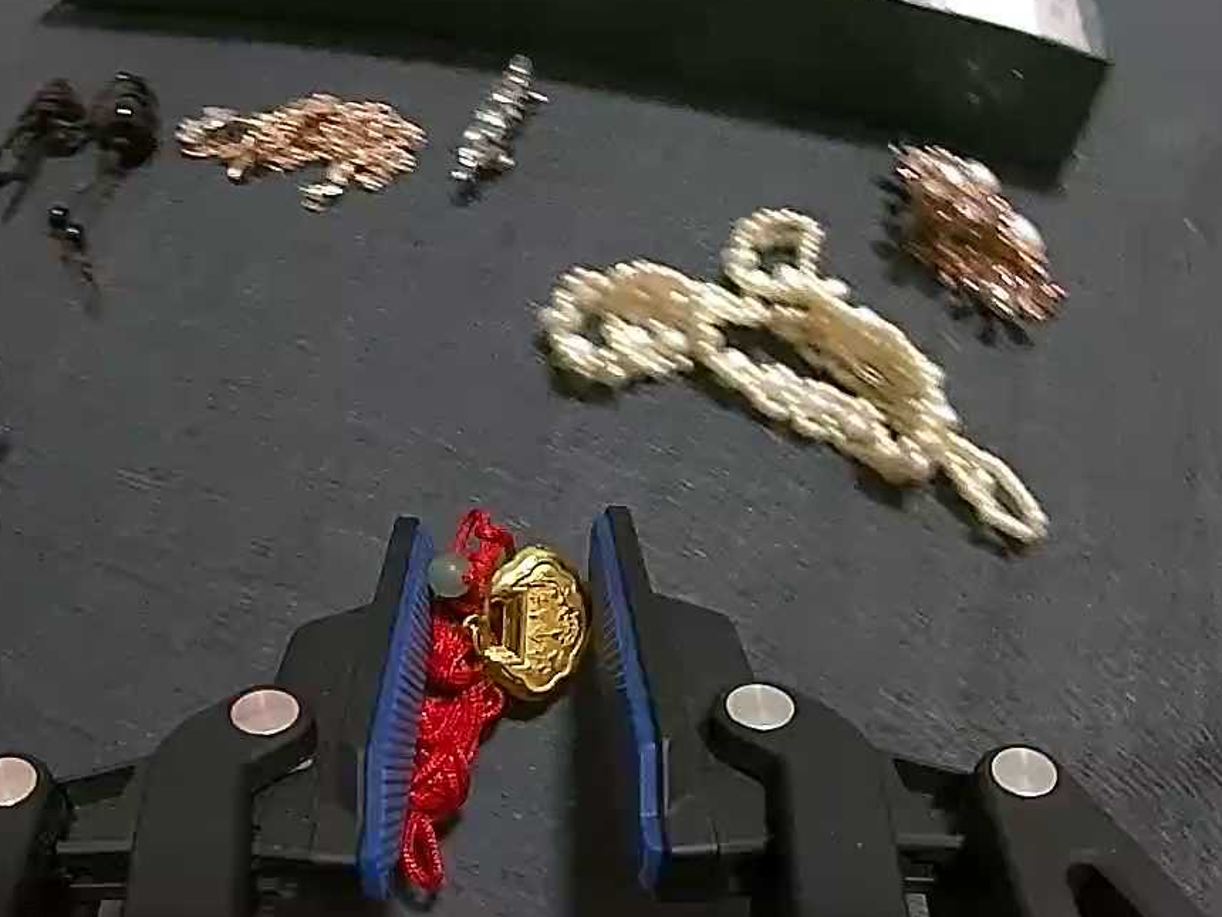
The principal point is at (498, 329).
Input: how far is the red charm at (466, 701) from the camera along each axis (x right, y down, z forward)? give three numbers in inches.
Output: (-0.3, 2.1, 4.6)
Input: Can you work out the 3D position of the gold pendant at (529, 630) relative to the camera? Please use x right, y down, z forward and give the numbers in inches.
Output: (0.1, 1.7, 4.6)
